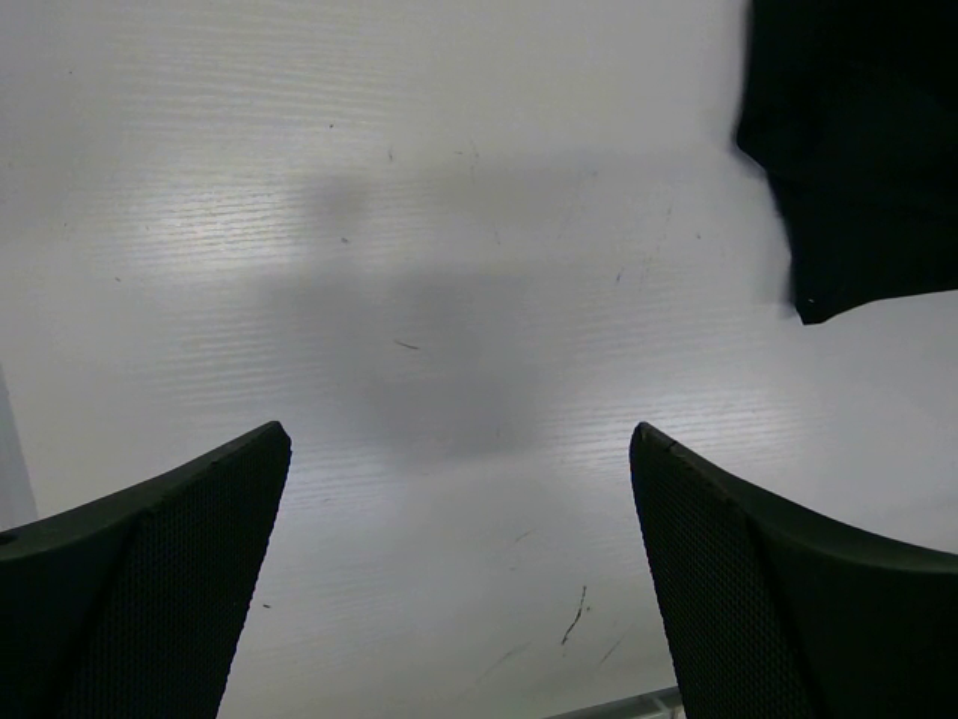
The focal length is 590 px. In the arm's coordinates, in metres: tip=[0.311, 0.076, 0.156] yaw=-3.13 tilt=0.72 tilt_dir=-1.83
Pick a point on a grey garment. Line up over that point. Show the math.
Grey garment: pixel (18, 508)
Where the gripper would land: (400, 344)
Error right in the image ≈ -0.173 m
Error up in the image ≈ -0.071 m
Image right, in the arm's axes = (cos(yaw), sin(yaw)) = (cos(-3.13), sin(-3.13)) = (-1.000, -0.012)
Image up, in the arm's axes = (-sin(yaw), cos(yaw)) = (0.012, -1.000)
Move = error right × image right + error up × image up = -0.173 × (-1.000, -0.012) + (-0.071) × (0.012, -1.000) = (0.172, 0.073) m
Goal = tip + move = (0.311, 0.076) + (0.172, 0.073) = (0.483, 0.149) m
Distance to move = √(0.172² + 0.073²) = 0.187 m
Lined up before moving (within 0.02 m)? 0.187 ≥ 0.02, so no
